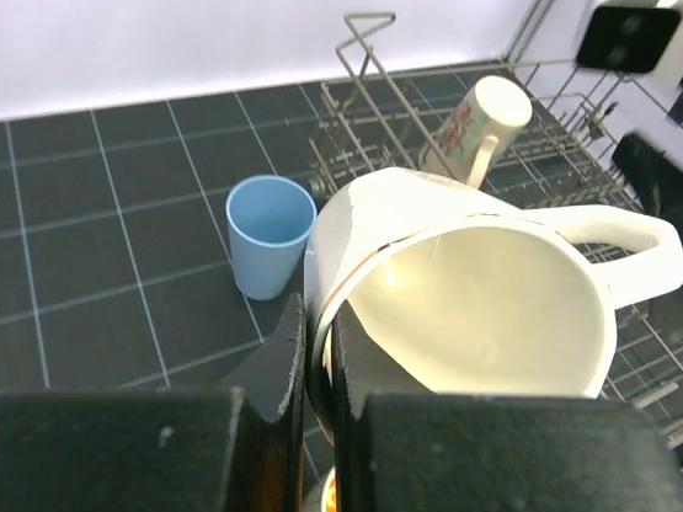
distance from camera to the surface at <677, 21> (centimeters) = 23.2
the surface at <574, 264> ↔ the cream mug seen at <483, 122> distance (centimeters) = 46.2
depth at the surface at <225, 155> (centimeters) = 66.4
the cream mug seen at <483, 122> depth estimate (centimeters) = 55.1
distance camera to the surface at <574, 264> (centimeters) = 12.7
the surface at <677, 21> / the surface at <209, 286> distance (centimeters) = 46.5
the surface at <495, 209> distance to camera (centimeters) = 12.3
